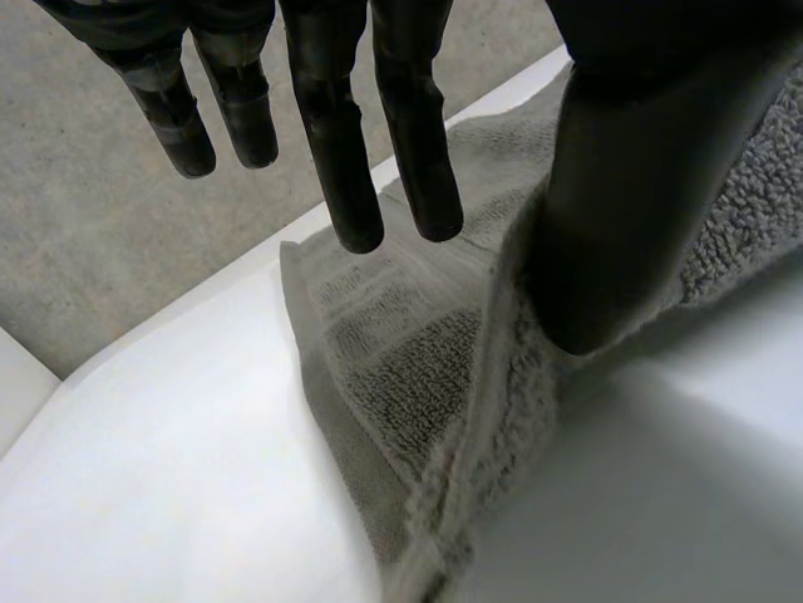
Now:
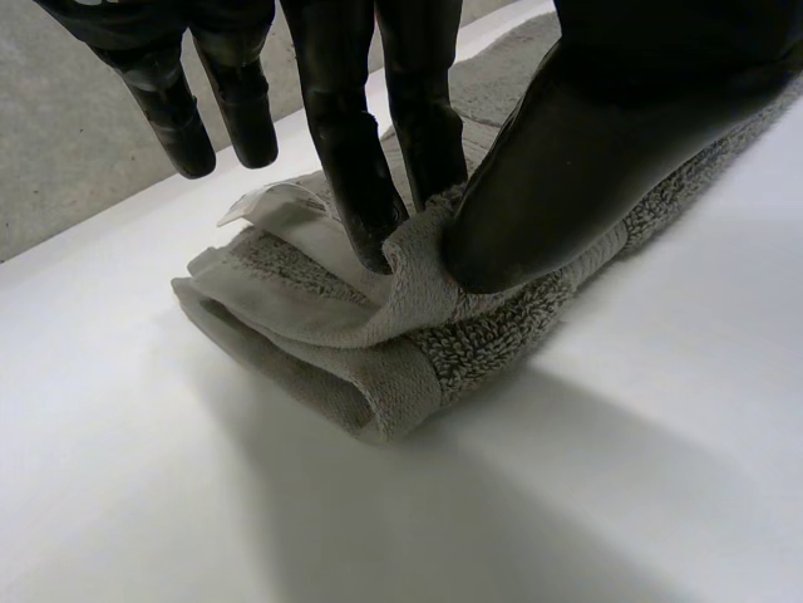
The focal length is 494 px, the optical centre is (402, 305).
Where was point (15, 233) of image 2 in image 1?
[295, 199]
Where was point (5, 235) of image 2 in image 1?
[288, 201]
